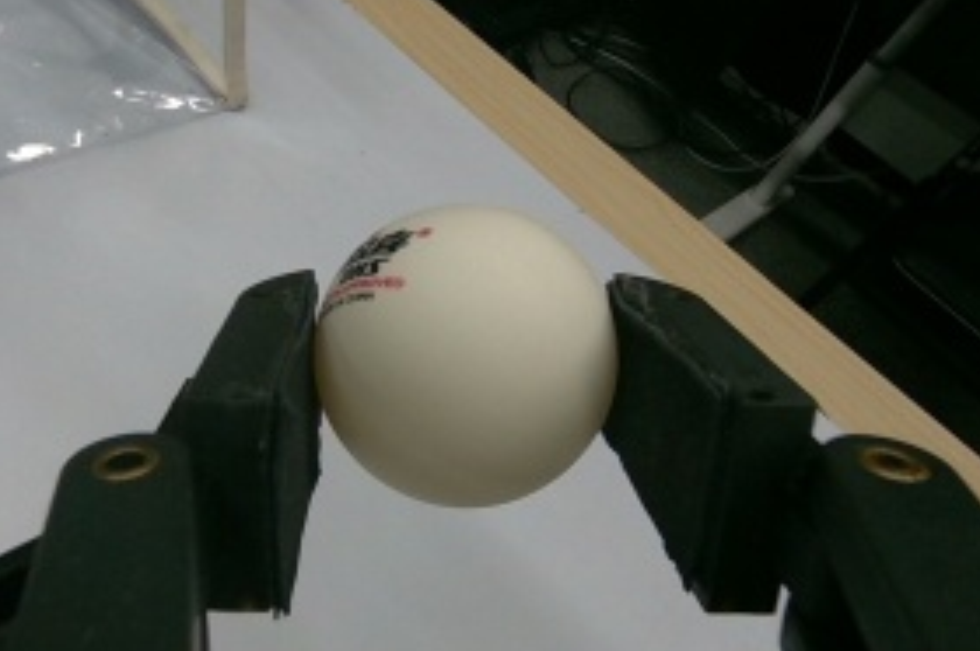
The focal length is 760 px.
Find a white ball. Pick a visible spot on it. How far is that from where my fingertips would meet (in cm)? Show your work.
Where the fingertips would meet: pixel (461, 333), depth: about 11.2 cm
White ball: pixel (467, 355), depth: about 8.5 cm
Ahead = object depth - fingertip depth = 8.5 - 11.2 = -2.7 cm
Right of the fingertips: about -0.2 cm
Down from the fingertips: about 0.1 cm
Straight-line distance = sqrt(ahead^2 + right^2 + down^2) = sqrt((-2.7)^2 + (-0.2)^2 + 0.1^2) = 2.7 cm
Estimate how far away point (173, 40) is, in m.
0.389
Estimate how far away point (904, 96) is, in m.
1.353
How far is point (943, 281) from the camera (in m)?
0.903
